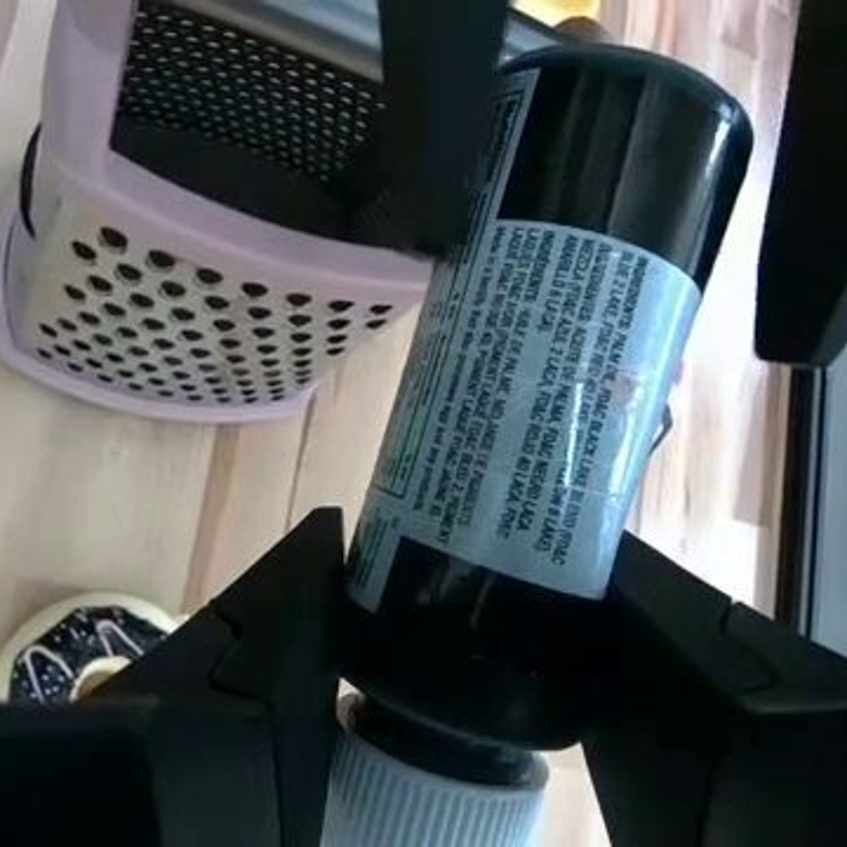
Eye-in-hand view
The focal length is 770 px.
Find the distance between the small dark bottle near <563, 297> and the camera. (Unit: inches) 3.2
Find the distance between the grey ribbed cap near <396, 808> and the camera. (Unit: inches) 3.2
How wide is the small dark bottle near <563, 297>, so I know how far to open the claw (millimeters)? 29
